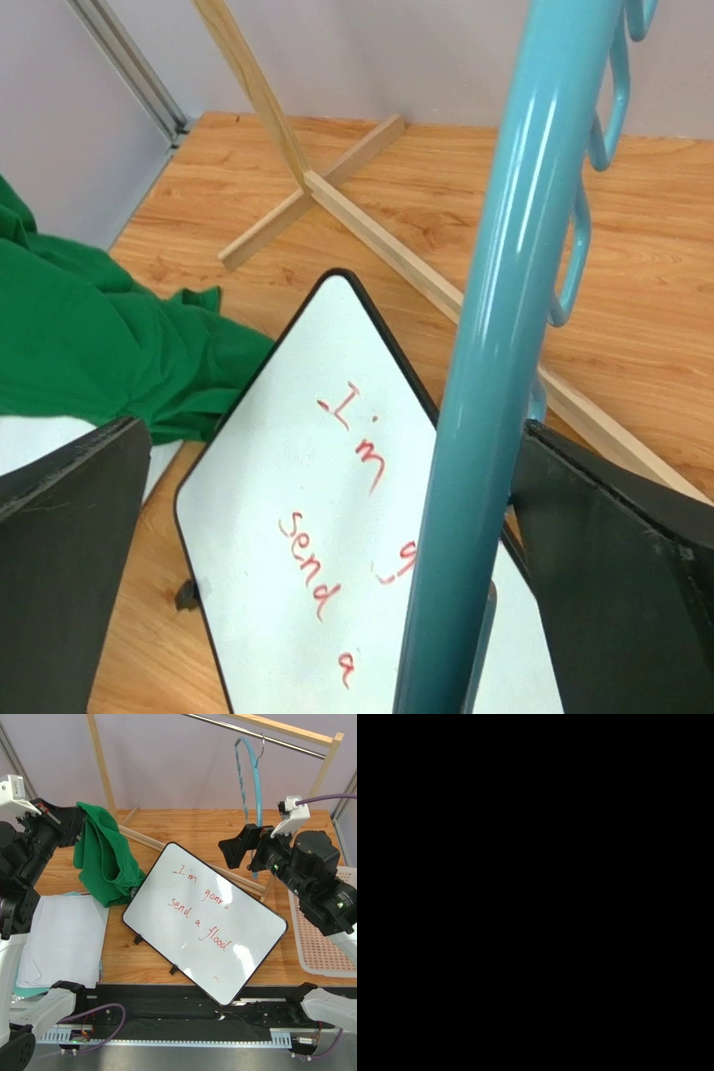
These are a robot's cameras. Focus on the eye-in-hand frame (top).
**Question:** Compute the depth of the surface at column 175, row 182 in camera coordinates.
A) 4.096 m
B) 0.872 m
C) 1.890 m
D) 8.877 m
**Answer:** B

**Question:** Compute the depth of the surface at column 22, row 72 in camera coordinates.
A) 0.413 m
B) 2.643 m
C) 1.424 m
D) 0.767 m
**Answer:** D

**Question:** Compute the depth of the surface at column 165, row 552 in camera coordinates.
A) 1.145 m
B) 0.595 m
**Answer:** B

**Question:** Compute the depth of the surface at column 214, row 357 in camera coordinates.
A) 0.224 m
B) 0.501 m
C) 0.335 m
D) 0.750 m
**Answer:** B

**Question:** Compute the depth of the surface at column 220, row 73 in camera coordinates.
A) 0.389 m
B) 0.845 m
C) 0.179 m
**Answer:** B

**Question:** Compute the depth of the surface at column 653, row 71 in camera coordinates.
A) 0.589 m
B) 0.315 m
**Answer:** A

